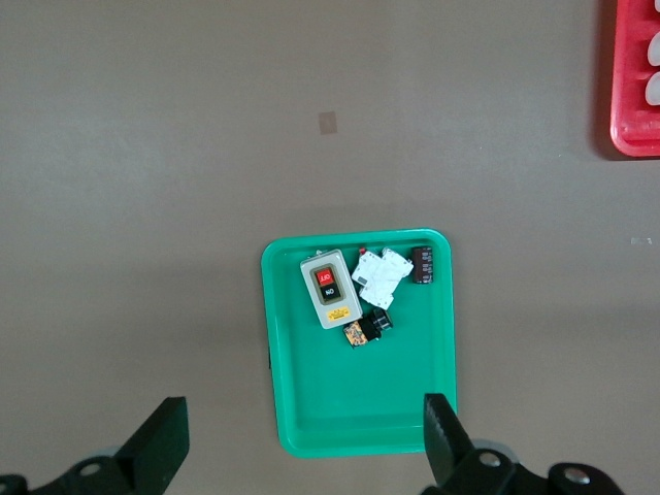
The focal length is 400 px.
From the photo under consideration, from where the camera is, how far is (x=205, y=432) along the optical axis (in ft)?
2.057

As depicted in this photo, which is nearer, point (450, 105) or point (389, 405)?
point (450, 105)

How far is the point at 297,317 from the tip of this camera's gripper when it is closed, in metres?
0.431

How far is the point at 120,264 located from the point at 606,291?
71.6cm

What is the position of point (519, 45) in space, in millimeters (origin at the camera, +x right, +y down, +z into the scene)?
(250, -277, 532)

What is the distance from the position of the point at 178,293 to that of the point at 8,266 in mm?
264

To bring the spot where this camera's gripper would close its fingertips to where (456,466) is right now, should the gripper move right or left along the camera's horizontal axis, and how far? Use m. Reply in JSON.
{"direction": "right", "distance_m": 0.044}

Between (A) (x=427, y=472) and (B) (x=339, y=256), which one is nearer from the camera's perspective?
(B) (x=339, y=256)

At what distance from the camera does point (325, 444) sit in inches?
23.58

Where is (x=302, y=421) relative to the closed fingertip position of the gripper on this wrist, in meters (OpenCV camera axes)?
(-0.037, 0.199, 0.451)

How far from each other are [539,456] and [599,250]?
0.328 meters

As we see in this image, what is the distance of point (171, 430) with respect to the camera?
0.446 ft

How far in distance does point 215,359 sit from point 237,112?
365mm

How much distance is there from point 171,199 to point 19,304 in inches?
11.63

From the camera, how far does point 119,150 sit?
1.870 ft

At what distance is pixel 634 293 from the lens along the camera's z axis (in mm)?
573

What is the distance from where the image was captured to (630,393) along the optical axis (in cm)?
59.4

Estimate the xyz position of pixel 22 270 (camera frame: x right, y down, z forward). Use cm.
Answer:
(-47.2, 2.8, 60.0)

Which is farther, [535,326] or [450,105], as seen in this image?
[535,326]

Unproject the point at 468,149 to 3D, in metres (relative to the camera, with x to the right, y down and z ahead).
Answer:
(0.188, -0.143, 0.553)

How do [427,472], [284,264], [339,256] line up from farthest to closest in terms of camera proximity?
1. [427,472]
2. [284,264]
3. [339,256]

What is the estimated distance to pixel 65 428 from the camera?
24.99 inches

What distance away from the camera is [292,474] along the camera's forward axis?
24.89 inches

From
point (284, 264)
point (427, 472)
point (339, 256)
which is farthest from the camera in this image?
point (427, 472)

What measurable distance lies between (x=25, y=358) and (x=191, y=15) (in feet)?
1.881

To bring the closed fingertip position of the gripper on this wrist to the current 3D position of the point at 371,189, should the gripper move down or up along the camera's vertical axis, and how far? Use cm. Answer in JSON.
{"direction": "up", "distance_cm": 15.1}

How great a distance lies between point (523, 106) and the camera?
0.543 m
